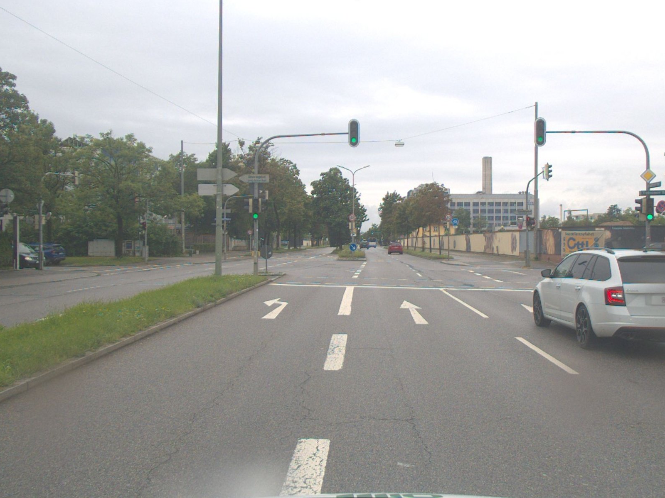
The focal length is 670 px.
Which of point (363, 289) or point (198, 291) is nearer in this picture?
point (198, 291)

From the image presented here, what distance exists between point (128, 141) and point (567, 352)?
52.2 meters

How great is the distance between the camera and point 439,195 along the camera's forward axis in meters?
61.5

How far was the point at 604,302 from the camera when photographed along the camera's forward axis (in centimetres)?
927

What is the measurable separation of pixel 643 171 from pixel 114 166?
47.1 metres

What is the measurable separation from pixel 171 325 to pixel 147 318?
63cm

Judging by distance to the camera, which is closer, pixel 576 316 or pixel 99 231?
pixel 576 316

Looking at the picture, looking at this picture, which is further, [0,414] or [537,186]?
[537,186]

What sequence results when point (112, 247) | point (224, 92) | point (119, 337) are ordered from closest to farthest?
point (119, 337)
point (224, 92)
point (112, 247)

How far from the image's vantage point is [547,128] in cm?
2619

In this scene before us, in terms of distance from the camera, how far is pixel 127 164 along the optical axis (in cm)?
5707

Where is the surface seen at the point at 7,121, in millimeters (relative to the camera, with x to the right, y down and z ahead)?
(-17368, -6496, 36438)

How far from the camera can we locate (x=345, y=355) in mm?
9131

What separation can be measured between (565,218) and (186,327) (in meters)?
37.5

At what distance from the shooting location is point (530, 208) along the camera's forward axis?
146ft

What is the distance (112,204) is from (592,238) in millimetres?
37472

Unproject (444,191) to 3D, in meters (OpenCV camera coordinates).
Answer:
(10.61, -5.25, 63.33)

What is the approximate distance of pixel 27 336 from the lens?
9002 millimetres

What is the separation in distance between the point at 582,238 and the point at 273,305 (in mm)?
32261

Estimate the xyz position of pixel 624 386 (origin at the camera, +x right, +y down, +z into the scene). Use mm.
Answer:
(3243, 1459, 7361)

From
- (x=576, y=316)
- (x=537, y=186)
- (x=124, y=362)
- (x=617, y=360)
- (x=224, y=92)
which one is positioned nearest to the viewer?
(x=124, y=362)

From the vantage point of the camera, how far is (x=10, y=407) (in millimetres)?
6073

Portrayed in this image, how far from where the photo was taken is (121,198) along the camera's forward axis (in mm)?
55453
